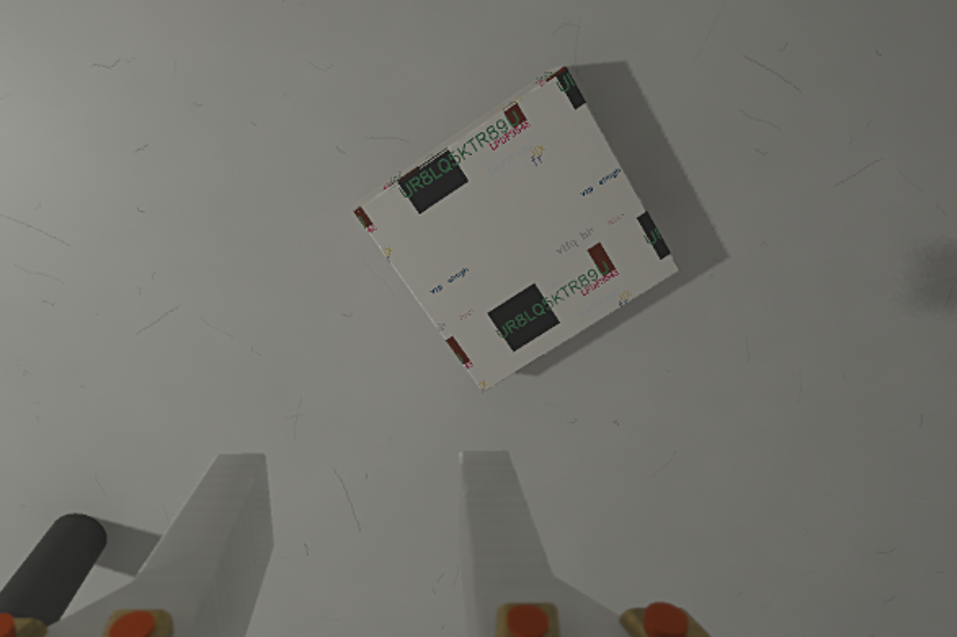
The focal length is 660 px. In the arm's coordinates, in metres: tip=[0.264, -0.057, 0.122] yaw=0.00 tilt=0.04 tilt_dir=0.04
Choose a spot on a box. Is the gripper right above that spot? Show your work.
Box: pixel (518, 229)
Going straight down, the gripper lands at: (382, 257)
Gap right in the image ≈ 0.051 m
Gap up in the image ≈ 0.016 m
Image right, in the arm's axes = (cos(yaw), sin(yaw)) = (cos(0.00), sin(0.00)) = (1.000, 0.000)
Image up, in the arm's axes = (-sin(yaw), cos(yaw)) = (0.000, 1.000)
Move = gap right · image right + gap up · image up = 0.051 · (1.000, 0.000) + 0.016 · (0.000, 1.000) = (0.051, 0.016) m
Goal = tip + move = (0.264, -0.057) + (0.051, 0.016) = (0.315, -0.041) m
Length of the move = √(0.051² + 0.016²) = 0.053 m
Lined up (within 0.02 m)? 0.053 ≥ 0.02, so no
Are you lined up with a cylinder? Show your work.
Cylinder: pixel (53, 570)
Going straight down, the gripper lands at: (382, 257)
Gap right in the image ≈ -0.135 m
Gap up in the image ≈ -0.119 m
Image right, in the arm's axes = (cos(yaw), sin(yaw)) = (cos(0.00), sin(0.00)) = (1.000, 0.000)
Image up, in the arm's axes = (-sin(yaw), cos(yaw)) = (0.000, 1.000)
Move = gap right · image right + gap up · image up = -0.135 · (1.000, 0.000) + (-0.119) · (0.000, 1.000) = (-0.135, -0.119) m
Goal = tip + move = (0.264, -0.057) + (-0.135, -0.119) = (0.129, -0.176) m
Length of the move = √((-0.135)² + (-0.119)²) = 0.180 m
Lined up (within 0.02 m)? 0.180 ≥ 0.02, so no
